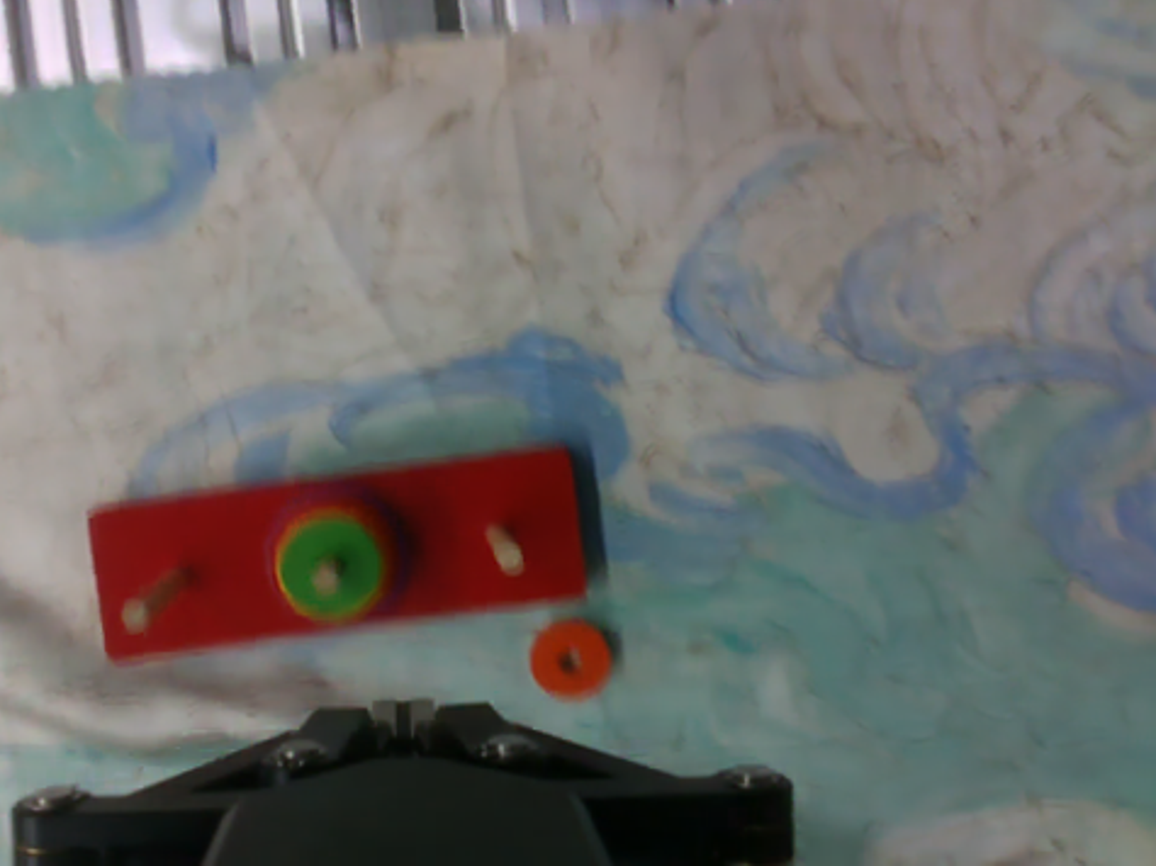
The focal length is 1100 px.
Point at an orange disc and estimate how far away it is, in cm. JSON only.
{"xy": [570, 650], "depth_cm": 41.3}
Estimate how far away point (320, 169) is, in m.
0.41
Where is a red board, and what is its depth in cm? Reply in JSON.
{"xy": [203, 533], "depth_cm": 40.3}
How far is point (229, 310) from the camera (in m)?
0.41
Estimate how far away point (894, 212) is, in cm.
41.2
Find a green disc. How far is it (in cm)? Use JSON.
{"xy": [332, 565], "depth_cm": 35.5}
